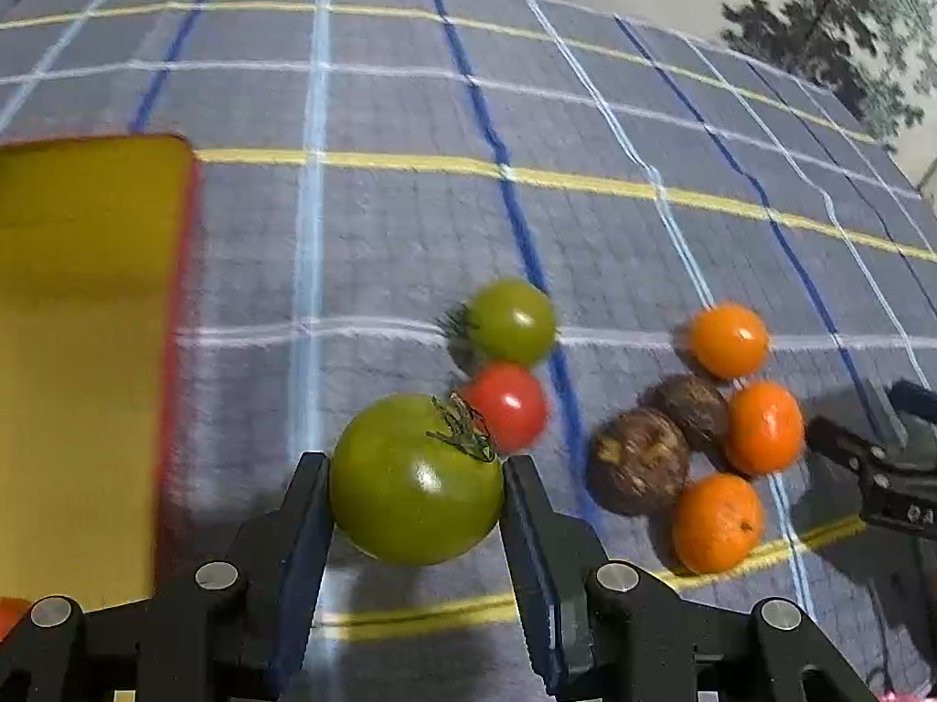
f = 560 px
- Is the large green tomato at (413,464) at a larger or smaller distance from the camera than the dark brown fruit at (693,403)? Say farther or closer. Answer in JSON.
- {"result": "closer"}
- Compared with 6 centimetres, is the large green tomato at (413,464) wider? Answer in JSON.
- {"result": false}
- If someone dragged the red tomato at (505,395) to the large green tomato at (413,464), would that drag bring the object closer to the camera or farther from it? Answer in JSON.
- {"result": "closer"}
